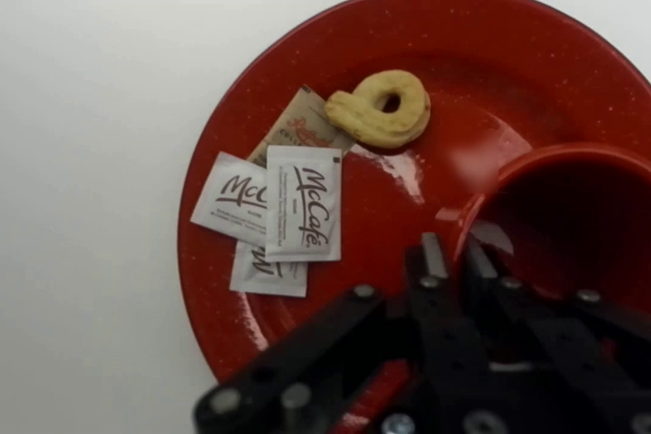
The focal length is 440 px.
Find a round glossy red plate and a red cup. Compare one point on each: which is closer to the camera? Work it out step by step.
Round glossy red plate: pixel (533, 86), depth ≈ 22.7 cm
Red cup: pixel (589, 223), depth ≈ 19.9 cm
Depths: 19.9 < 22.7
Answer: red cup
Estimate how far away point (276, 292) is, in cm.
24.7
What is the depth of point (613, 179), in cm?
15.7
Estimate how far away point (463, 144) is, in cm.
24.4
